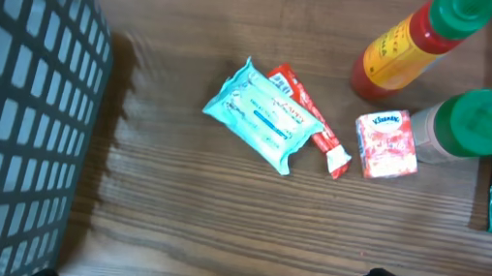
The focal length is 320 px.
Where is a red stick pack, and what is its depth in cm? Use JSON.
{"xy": [325, 138], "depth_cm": 37.3}
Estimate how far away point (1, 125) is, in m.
0.201
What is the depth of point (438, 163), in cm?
38.2
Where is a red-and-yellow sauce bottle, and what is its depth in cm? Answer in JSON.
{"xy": [409, 47], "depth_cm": 27.6}
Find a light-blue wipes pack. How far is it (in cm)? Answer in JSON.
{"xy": [259, 114], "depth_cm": 36.1}
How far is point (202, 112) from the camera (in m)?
0.393
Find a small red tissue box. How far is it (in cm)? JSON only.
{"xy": [386, 143], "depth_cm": 35.7}
